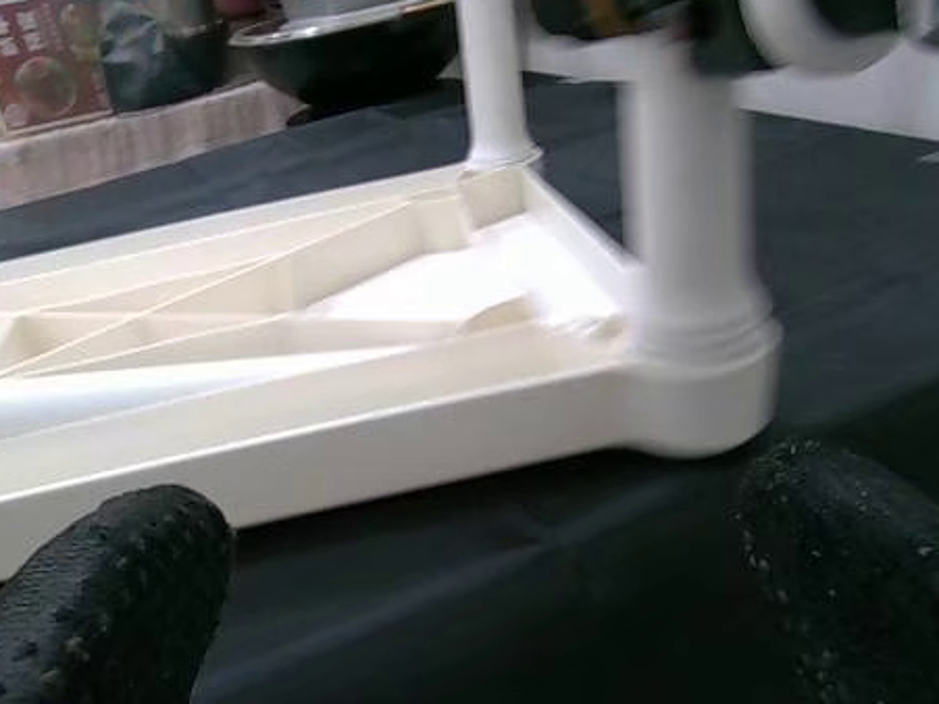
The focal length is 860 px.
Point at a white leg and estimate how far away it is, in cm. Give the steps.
Location: (490, 40)
Edges: (464, 54), (520, 50)
Apparent size = √((520 - 464)² + (54 - 50)²) = 56 px
Real size ≈ 3.4 cm
Distance from the camera = focal length · real size / apparent size = 860 · 3.4 / 56 = 52.2 cm
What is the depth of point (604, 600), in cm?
25.5
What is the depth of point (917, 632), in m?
0.072
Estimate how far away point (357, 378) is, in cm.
30.6
